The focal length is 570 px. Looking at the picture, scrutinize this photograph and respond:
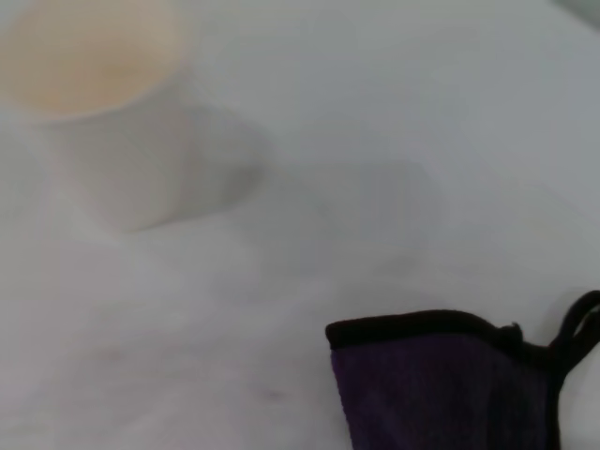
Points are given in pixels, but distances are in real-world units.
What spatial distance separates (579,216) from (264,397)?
18.2cm

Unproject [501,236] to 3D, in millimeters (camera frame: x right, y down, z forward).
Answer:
(97, 5, 285)

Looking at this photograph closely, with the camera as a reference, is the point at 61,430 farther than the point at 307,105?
No

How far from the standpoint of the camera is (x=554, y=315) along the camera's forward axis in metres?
0.26

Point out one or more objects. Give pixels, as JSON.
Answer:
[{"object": "rag", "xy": [442, 390]}, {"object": "cup", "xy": [93, 102]}]

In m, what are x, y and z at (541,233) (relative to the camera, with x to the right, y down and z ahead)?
(0.118, 0.004, 0.286)

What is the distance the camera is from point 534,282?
0.889 ft

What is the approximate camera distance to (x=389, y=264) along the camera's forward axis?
277 millimetres

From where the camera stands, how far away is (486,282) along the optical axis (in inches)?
10.68

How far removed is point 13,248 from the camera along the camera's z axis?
0.934 feet

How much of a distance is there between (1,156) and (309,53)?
0.19 metres

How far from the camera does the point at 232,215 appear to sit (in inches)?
11.58

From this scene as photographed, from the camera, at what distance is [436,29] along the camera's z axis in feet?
1.23

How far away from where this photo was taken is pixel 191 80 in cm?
34.9

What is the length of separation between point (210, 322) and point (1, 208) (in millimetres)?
131

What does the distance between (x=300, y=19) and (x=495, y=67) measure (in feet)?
0.43

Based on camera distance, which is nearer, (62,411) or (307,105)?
(62,411)
